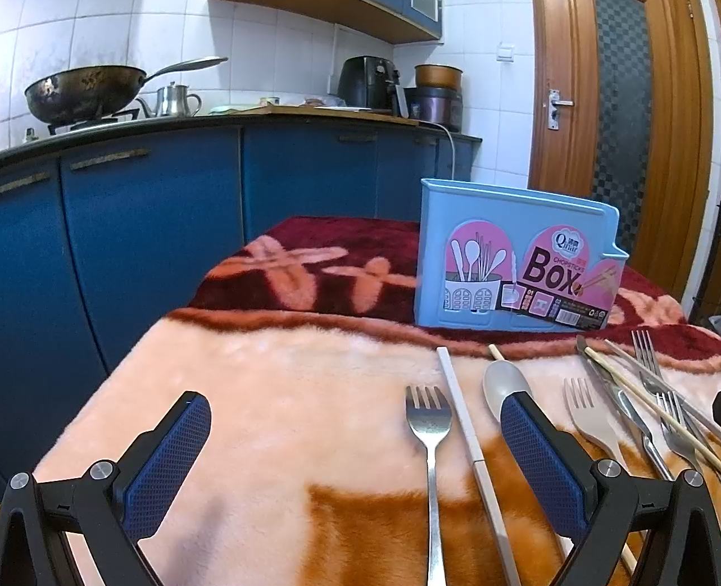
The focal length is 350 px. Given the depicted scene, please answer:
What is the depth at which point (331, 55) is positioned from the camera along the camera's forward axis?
128.8 centimetres

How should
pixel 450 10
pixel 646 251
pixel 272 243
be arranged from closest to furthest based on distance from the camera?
pixel 272 243, pixel 646 251, pixel 450 10

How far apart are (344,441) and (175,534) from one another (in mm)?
93

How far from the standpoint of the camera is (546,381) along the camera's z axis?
0.645 ft

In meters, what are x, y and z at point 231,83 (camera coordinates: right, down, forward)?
(-0.460, -0.751, 1.019)

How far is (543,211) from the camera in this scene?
221 mm

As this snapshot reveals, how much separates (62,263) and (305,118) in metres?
0.611

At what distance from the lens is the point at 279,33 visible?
106.5 cm

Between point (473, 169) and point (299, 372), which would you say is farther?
point (473, 169)

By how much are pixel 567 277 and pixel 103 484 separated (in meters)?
0.296

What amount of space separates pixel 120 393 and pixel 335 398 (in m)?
0.136

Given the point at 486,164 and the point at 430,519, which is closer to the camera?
the point at 430,519

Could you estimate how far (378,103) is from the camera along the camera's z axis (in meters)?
1.177

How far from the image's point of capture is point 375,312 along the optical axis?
28.2cm

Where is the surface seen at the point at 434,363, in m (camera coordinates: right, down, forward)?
(0.048, 0.045, 0.217)

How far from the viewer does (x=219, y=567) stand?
0.093 metres

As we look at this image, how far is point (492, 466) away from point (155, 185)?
2.156ft

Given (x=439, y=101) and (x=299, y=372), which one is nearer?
(x=299, y=372)

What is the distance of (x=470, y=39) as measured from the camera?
1.304 meters

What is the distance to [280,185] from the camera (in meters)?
0.766

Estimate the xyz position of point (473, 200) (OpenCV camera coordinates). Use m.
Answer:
(0.078, -0.064, 0.226)

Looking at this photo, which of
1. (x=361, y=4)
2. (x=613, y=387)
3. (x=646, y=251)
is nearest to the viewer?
(x=613, y=387)

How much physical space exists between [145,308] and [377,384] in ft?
1.931
